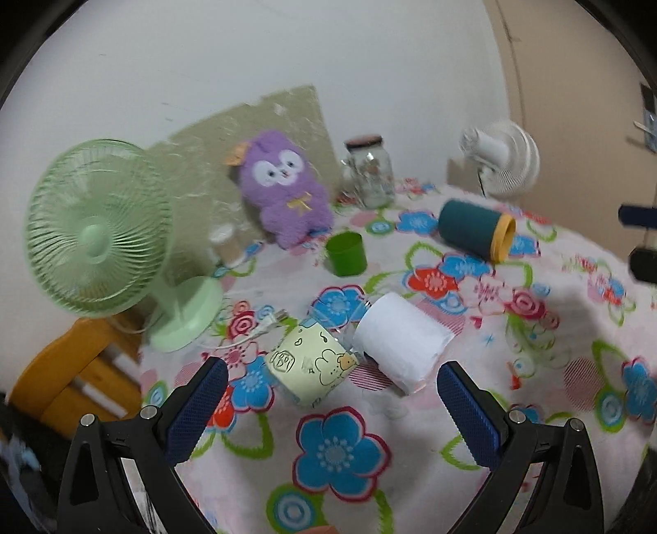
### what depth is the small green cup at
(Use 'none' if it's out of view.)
approximately 324 millimeters

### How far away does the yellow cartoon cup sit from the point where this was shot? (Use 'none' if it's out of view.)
approximately 195 millimeters

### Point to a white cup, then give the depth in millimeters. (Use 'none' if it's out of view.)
400,345, 181 millimeters

